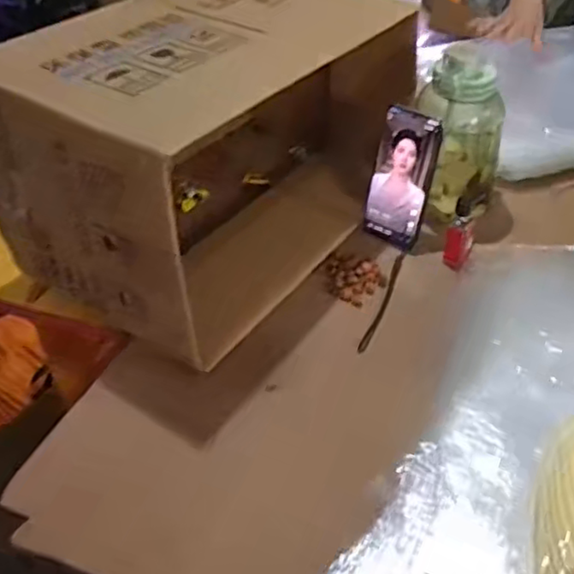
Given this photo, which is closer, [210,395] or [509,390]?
[509,390]

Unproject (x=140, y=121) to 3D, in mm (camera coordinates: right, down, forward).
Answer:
(-122, -142, 561)

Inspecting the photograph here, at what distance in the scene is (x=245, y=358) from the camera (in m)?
0.67

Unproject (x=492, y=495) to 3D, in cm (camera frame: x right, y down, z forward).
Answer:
(15.9, 15.8, 50.3)

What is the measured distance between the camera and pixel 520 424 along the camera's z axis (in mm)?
537

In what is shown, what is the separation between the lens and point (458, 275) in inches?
28.42

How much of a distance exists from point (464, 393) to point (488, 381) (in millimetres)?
29

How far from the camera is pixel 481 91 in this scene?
0.67m

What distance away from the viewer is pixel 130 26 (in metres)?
0.67

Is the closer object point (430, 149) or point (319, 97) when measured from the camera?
point (430, 149)

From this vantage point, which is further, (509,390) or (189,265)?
(189,265)

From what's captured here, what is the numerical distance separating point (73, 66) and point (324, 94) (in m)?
0.34

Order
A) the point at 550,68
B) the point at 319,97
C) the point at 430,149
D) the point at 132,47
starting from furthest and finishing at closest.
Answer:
the point at 550,68, the point at 319,97, the point at 430,149, the point at 132,47

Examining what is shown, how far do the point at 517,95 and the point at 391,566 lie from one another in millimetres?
920

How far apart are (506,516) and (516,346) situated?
19.1cm

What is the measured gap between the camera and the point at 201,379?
25.52 inches

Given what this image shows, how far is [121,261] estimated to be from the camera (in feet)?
2.08

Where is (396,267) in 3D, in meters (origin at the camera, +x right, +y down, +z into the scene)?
(0.127, -0.023, 0.738)

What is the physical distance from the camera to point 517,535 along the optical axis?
1.559ft

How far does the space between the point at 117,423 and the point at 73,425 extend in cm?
3.4

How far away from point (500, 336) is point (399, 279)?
0.440ft

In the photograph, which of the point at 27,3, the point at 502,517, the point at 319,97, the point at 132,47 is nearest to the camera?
the point at 502,517

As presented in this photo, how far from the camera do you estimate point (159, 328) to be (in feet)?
2.05
